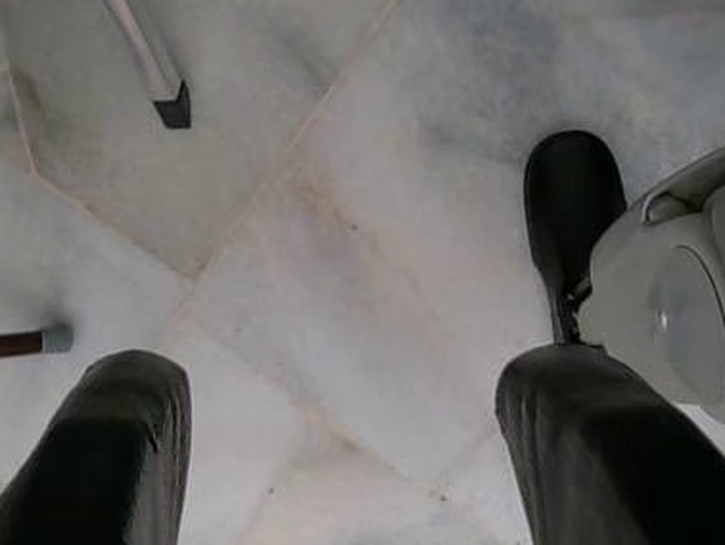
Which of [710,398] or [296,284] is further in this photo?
[296,284]

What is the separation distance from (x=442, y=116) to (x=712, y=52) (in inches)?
7.60

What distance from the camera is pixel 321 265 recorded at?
0.638 m

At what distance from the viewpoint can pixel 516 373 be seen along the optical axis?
0.101 m

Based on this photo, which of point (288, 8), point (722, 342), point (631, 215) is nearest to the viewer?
point (722, 342)

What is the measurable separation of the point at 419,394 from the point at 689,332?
372 millimetres

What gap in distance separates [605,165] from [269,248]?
264 mm

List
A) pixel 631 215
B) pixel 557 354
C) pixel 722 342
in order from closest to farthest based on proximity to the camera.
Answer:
pixel 557 354
pixel 722 342
pixel 631 215

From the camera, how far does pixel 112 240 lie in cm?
65.1

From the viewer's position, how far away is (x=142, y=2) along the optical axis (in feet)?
1.952

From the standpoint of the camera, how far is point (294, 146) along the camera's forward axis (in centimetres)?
62.5

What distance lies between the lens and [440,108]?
2.005 ft

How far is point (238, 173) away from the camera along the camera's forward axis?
24.87 inches

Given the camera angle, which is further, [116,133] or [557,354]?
[116,133]

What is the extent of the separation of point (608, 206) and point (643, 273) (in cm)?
26.2

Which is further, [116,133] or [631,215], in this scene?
[116,133]

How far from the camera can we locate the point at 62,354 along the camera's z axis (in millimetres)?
673

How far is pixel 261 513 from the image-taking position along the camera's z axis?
67.9 centimetres

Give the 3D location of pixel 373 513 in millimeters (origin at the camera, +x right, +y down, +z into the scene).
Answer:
(9, 210, 668)

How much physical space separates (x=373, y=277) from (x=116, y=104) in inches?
9.95

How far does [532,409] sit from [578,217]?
1.661 ft

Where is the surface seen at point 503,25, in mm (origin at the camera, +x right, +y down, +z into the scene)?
(103, -181, 597)

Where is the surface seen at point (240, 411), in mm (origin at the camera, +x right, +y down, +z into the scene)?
(-106, 121, 665)
